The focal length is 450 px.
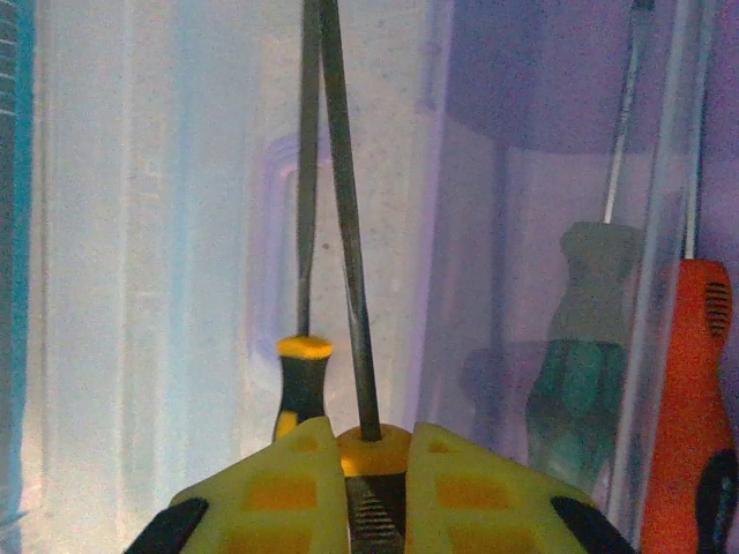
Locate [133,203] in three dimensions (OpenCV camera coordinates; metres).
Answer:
(-0.181, -0.059, 0.341)

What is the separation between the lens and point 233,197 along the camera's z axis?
276 millimetres

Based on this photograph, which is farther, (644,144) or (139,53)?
(139,53)

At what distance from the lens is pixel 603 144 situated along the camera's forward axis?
0.535ft

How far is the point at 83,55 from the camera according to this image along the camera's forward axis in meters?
0.38

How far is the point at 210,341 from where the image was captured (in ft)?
0.97

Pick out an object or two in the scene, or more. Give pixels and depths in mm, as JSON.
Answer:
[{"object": "ribbed orange-handled screwdriver", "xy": [687, 394], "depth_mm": 131}, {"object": "thin-shafted screwdriver", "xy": [348, 231], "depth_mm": 89}]

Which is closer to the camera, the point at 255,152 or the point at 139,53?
the point at 255,152

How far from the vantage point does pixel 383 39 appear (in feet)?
0.70

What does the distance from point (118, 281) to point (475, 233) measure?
298mm

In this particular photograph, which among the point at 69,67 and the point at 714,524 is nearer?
the point at 714,524

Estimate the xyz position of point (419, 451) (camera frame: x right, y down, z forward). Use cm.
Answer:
(0.8, 2.9, 7.7)

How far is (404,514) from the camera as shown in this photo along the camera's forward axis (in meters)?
0.08

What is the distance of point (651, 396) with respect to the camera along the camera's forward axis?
0.14 metres

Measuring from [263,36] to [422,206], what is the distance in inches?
5.71

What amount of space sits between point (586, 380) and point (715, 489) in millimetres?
43

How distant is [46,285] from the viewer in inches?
17.17

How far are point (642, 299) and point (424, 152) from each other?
0.11 m
